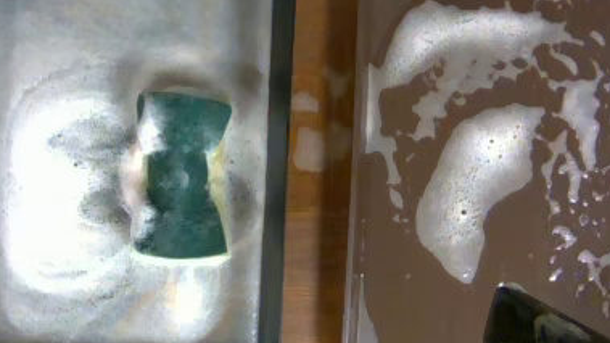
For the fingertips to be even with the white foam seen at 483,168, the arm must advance 21 centimeters.
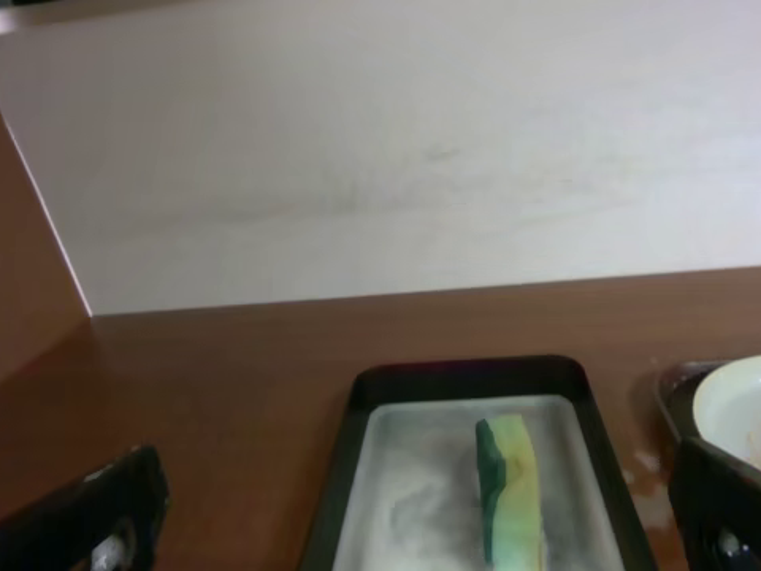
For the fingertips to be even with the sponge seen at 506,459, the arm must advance 17 centimeters.
